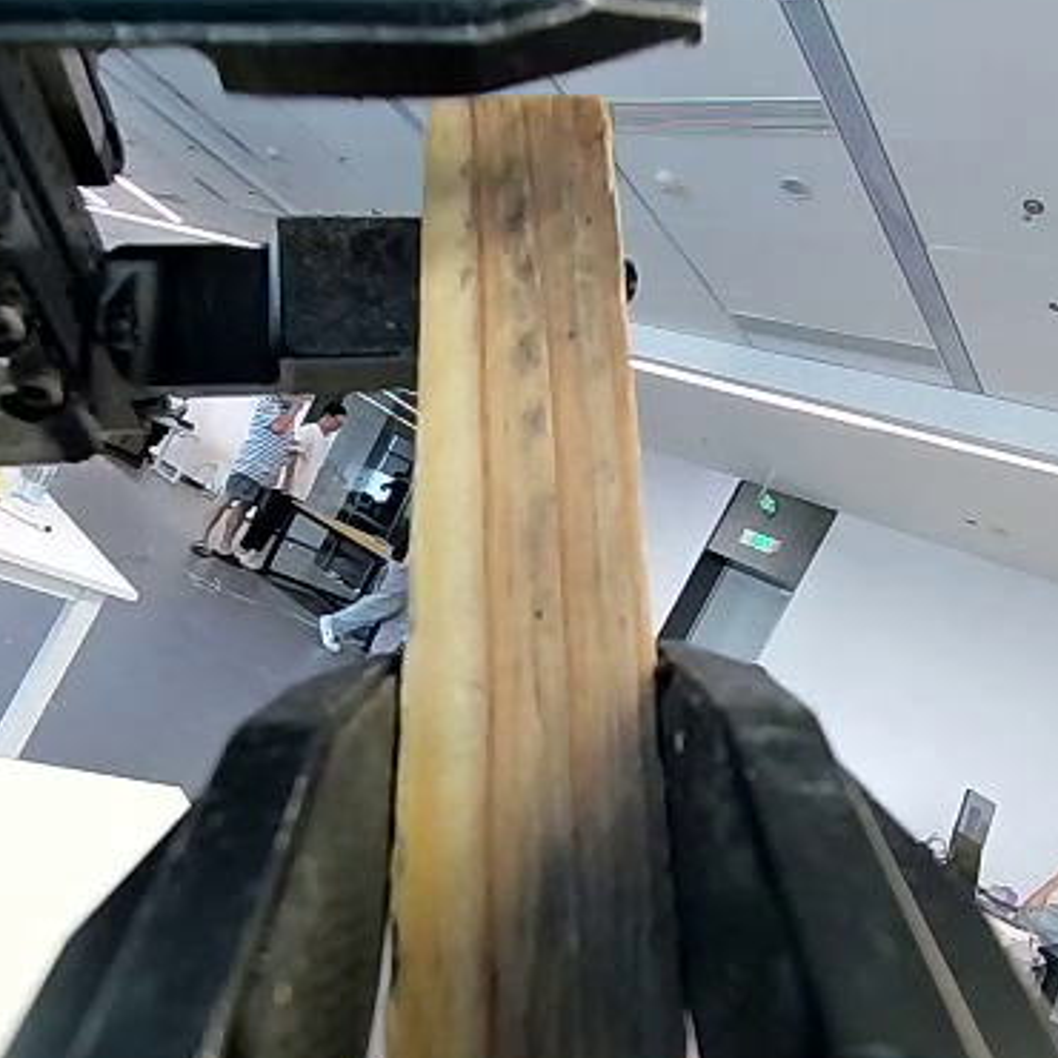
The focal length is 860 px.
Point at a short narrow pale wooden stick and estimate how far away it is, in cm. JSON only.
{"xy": [533, 1056], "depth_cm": 7.8}
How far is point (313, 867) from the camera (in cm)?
6.6
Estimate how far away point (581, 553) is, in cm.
9.7
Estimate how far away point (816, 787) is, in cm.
6.6
